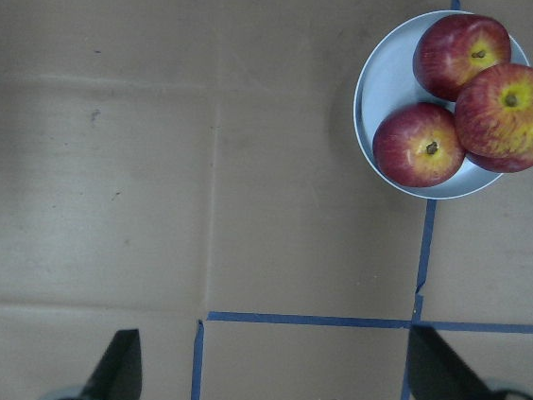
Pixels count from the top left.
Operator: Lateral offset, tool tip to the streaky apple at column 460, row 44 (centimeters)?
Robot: 17 centimeters right
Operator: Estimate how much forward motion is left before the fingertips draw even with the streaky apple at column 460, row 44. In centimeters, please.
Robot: 23 centimeters
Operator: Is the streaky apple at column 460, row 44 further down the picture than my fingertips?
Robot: no
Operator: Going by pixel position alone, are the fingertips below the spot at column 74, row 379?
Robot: no
